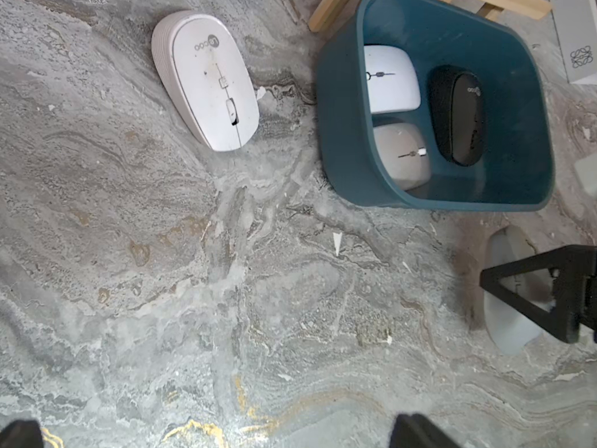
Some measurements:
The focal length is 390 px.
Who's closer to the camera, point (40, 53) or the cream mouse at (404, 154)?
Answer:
Point (40, 53)
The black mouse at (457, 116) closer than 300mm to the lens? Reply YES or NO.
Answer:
NO
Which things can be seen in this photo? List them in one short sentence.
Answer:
There are several computer mice, a blue bin, a black gripper and a marbled grey surface.
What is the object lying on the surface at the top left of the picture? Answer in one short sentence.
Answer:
It is a white computer mouse.
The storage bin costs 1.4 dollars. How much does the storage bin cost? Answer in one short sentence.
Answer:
The storage bin costs 1.4 dollars.
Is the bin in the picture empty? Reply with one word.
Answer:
No
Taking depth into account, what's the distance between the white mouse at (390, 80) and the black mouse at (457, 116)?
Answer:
95mm
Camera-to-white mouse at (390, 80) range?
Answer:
351mm
